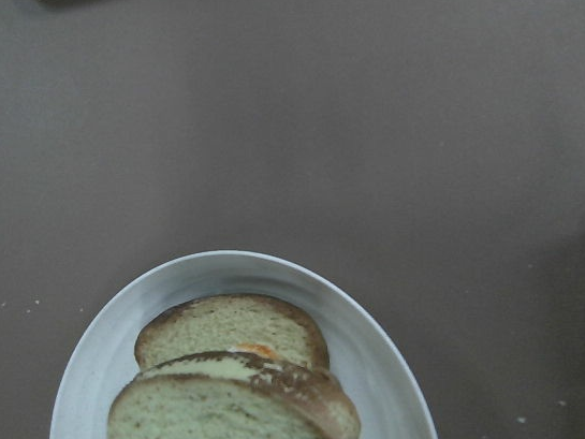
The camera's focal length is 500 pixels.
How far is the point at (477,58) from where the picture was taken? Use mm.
Looks like 246 mm.

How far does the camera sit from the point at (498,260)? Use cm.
I'd estimate 23.1 cm.

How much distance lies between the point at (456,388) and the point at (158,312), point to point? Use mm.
I'd say 158 mm.

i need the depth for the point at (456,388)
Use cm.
The camera is 22.7 cm from the point at (456,388).

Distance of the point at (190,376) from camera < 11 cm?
no

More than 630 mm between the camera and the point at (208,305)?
no

